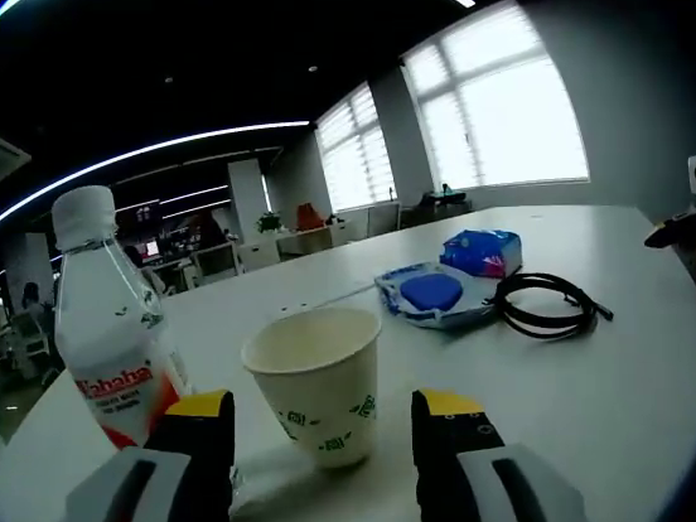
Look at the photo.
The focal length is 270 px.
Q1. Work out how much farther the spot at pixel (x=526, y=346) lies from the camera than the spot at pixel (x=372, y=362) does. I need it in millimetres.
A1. 75 mm

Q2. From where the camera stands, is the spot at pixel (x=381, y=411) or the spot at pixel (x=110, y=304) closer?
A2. The spot at pixel (x=110, y=304)

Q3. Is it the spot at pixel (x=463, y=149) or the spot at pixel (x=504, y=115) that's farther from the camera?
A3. The spot at pixel (x=463, y=149)

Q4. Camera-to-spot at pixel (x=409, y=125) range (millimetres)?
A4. 2959 mm

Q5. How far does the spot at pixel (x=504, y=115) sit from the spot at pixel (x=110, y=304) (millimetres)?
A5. 2848 mm

